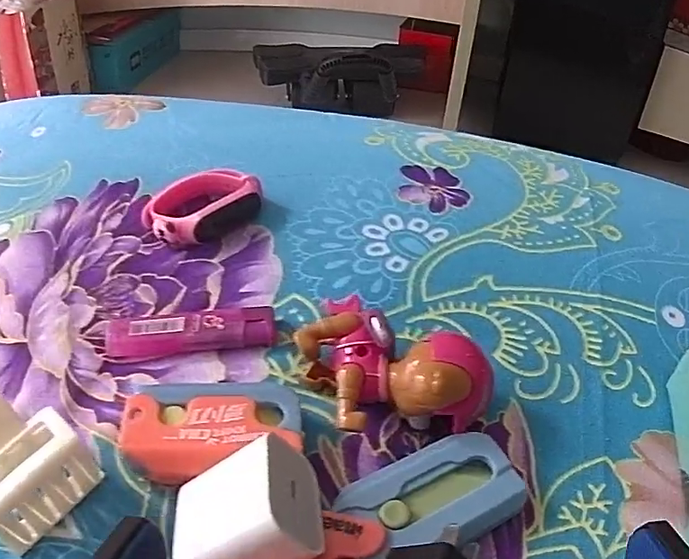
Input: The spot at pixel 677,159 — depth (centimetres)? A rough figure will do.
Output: 130 cm
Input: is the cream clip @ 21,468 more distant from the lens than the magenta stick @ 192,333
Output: No
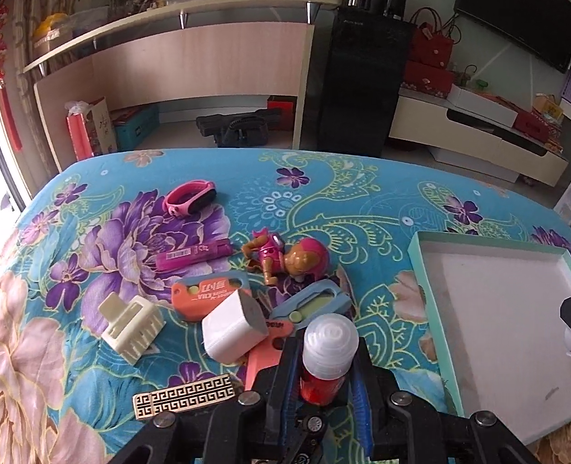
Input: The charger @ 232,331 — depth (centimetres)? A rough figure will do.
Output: 18 cm
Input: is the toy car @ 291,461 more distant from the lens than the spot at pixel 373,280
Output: No
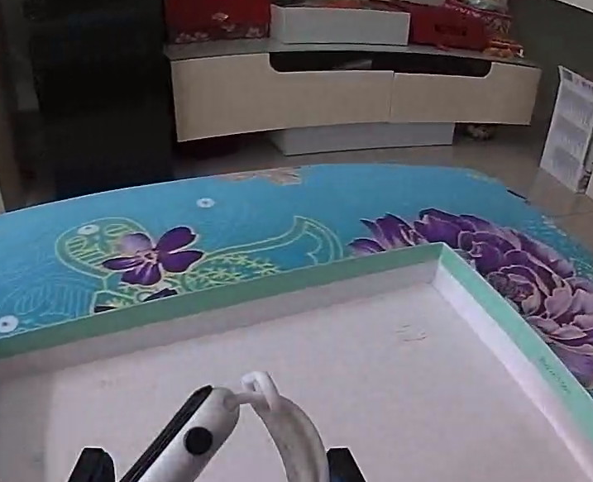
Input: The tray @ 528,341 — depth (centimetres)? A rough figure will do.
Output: 26 cm
